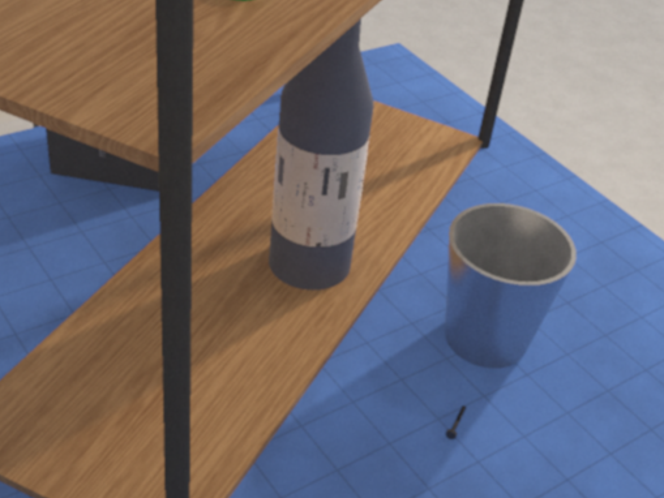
Operator: What distance is the bottle at (321, 166) from the camera at?
Robot: ~62.7 cm
Operator: In the actual world, the spot at (318, 209) is how far from the bottle at (321, 166)?
Robot: ~3.4 cm
Operator: What is the distance between the camera and the spot at (318, 209)?
Robot: ~64.9 cm
Operator: Is distance camera to the spot at (204, 390) smaller than 150 cm? Write 1 for yes and 0 for no.
Robot: 1
